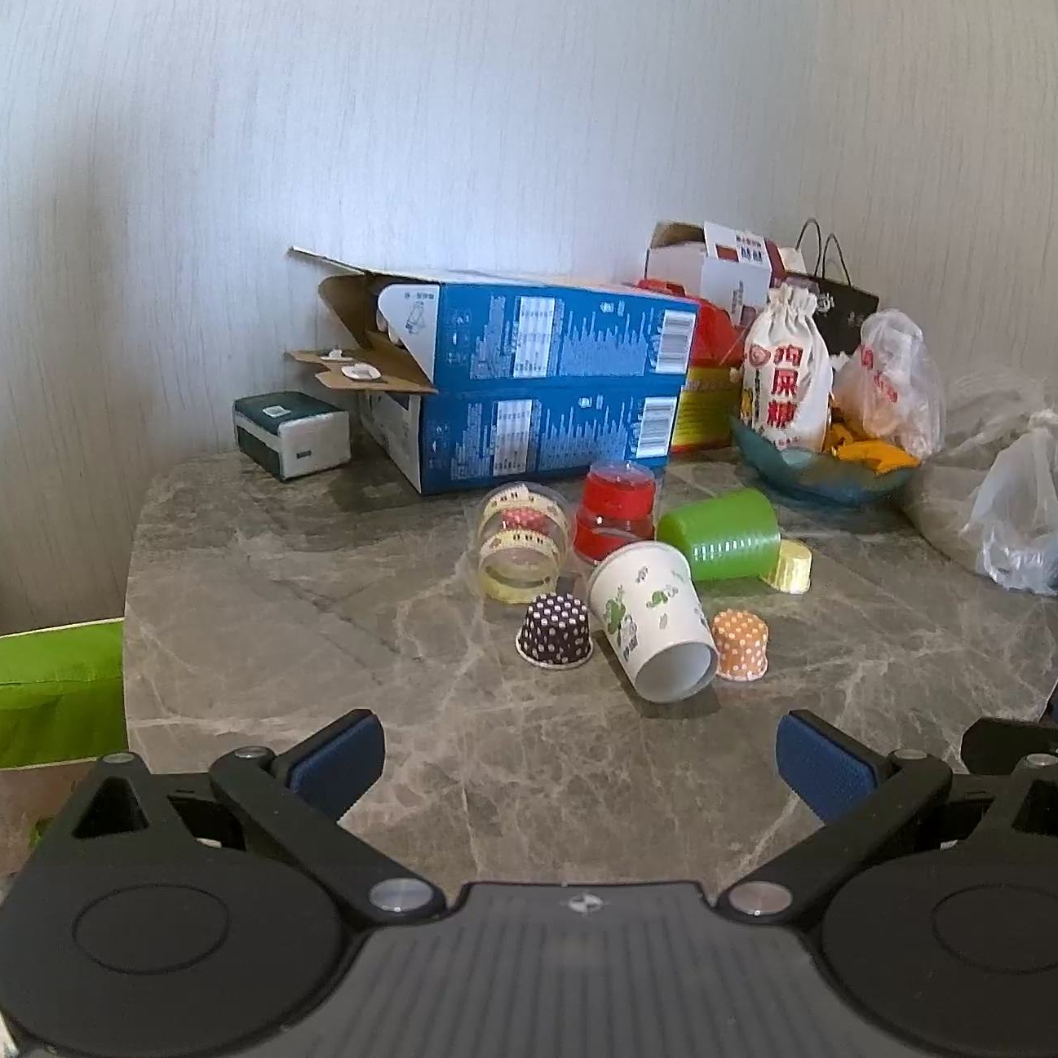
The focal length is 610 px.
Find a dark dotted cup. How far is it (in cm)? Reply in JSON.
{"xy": [554, 630], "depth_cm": 36.9}
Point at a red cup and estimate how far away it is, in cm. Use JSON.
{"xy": [617, 512], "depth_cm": 47.3}
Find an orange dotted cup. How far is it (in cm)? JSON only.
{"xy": [740, 644], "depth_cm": 37.6}
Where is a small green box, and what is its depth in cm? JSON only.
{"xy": [291, 432], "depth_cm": 55.6}
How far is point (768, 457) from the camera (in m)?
0.643
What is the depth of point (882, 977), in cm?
4.3
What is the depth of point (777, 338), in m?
0.622
